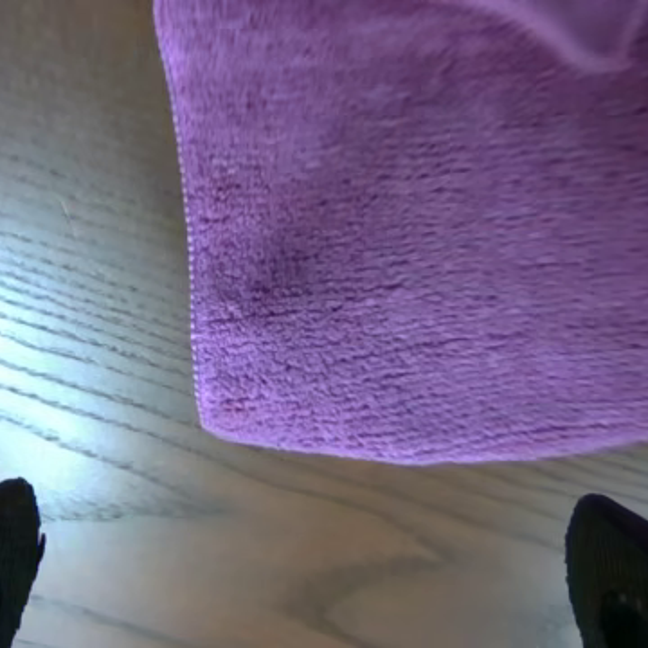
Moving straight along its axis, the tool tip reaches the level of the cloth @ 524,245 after 9.2 centimetres.
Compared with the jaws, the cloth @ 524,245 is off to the right.
